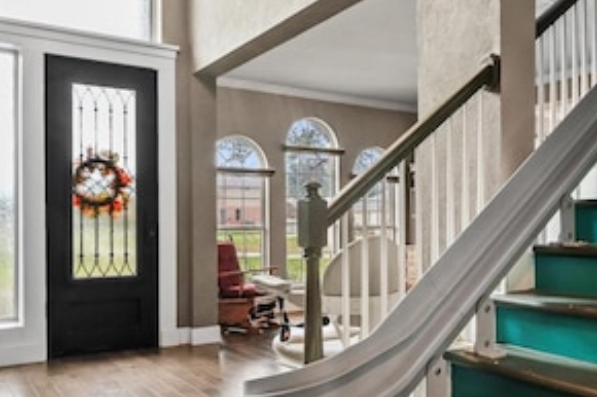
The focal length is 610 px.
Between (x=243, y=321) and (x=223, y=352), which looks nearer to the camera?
(x=223, y=352)

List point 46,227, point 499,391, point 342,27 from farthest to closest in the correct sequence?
point 342,27, point 46,227, point 499,391

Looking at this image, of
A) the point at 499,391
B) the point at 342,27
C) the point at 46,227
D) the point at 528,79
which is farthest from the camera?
the point at 342,27

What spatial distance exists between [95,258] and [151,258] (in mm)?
487

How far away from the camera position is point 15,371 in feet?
15.0

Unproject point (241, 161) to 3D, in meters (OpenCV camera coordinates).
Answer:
(-0.77, -0.49, 8.44)

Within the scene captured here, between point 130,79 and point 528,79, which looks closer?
point 528,79

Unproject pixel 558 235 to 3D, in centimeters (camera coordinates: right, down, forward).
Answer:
(117, 17, 271)

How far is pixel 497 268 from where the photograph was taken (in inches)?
86.3

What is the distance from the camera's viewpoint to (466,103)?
2.68m

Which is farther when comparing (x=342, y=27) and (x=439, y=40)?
(x=342, y=27)

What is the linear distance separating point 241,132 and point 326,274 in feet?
19.5

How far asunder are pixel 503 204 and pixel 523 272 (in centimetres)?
45

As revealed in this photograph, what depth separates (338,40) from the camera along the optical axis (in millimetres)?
6622

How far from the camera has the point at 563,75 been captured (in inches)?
130

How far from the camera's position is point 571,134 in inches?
101

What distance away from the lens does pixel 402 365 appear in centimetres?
201

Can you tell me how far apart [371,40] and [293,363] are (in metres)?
4.47

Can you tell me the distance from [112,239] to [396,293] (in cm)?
331

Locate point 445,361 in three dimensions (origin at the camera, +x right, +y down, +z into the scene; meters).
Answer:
(0.55, 0.61, 2.24)

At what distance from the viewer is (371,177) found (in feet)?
7.38

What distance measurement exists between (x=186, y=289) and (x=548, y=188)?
3.88m

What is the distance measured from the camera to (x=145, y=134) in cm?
545
